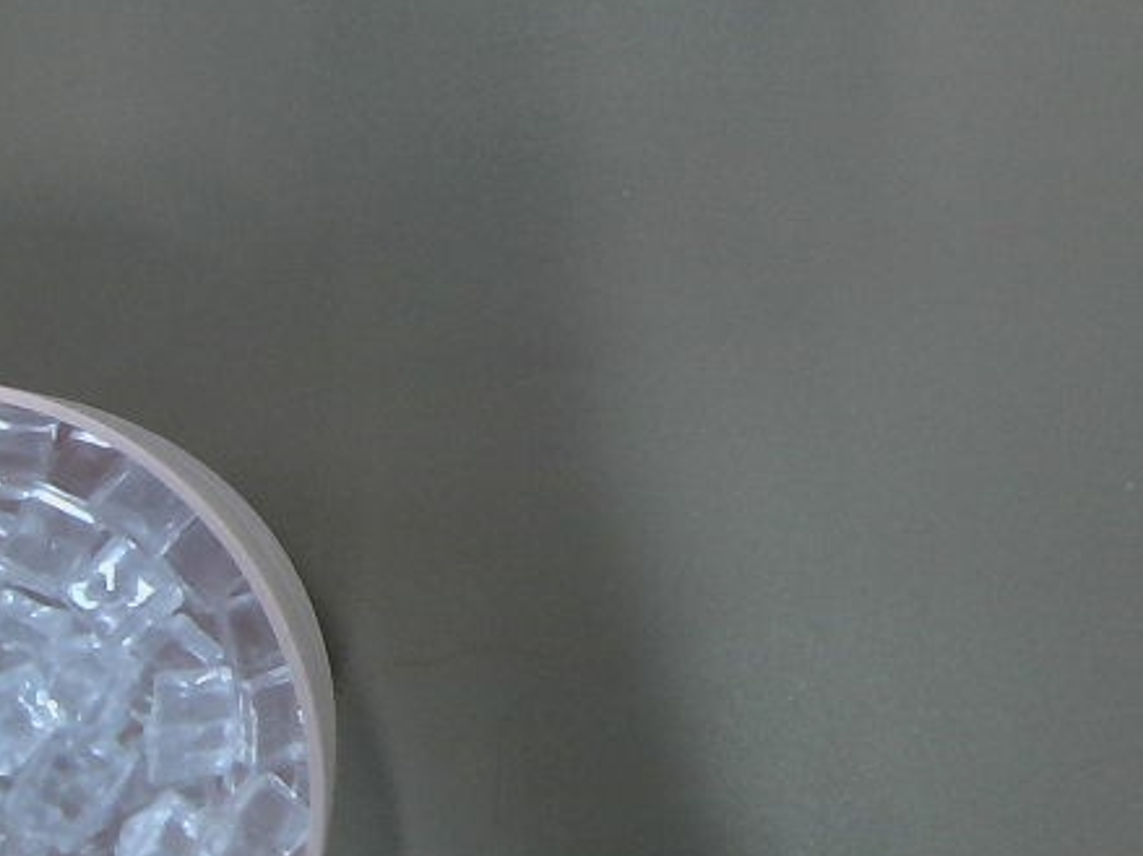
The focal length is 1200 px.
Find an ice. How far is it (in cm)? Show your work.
Location: (191, 732)
Edges: (185, 671), (200, 777)
Size in the image = sqrt((200 - 185)**2 + (777 - 671)**2) = 107 px
Real size ~ 2.9 cm
Depth = focal length * real size / size in the image = 1200 * 2.9 / 107 = 32.5 cm
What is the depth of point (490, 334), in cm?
38.3
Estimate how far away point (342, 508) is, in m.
0.387
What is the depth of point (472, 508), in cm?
38.3
